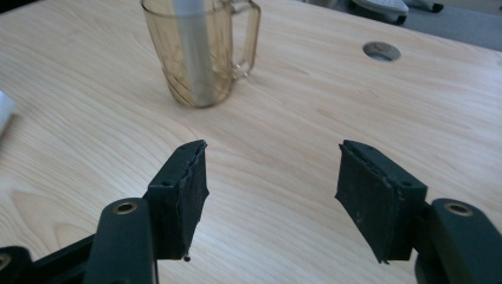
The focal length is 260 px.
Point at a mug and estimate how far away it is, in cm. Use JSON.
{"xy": [203, 56], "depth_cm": 23.2}
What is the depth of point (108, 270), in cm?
5.0
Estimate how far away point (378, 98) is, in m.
0.286
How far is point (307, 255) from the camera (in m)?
0.181
